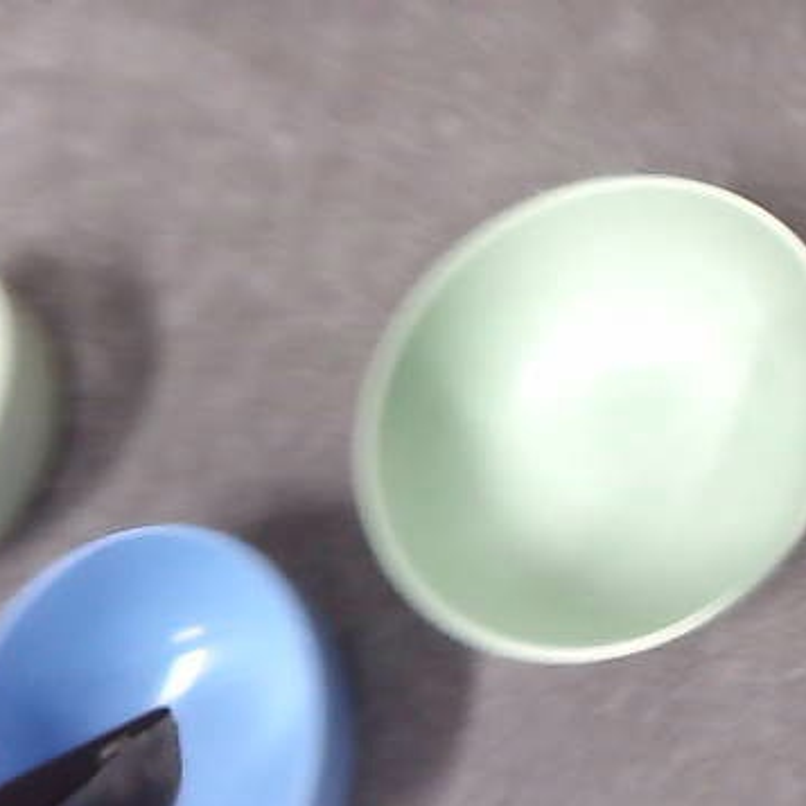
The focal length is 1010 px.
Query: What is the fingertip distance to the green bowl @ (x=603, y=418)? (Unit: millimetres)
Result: around 203 mm
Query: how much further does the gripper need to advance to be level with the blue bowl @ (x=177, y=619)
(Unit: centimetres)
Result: around 20.1 cm
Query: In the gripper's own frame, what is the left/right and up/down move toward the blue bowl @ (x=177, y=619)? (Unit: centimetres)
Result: left by 12.3 cm, then down by 8.0 cm
